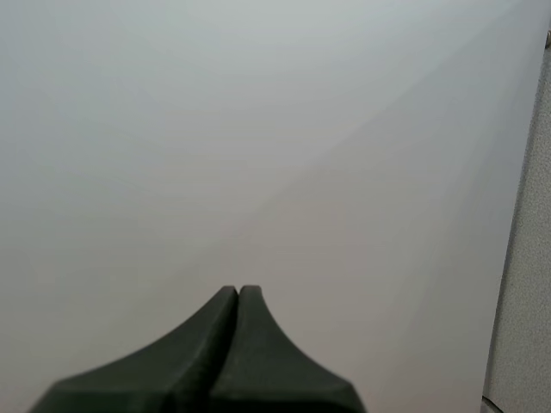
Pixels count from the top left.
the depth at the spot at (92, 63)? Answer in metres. 0.329 metres.
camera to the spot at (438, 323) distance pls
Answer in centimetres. 47.0 centimetres.
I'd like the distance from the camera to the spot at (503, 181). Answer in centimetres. 43.0 centimetres.
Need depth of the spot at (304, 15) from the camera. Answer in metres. 0.351 metres.
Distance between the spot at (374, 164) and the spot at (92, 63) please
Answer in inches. 12.7 inches.
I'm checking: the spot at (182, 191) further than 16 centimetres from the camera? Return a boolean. True
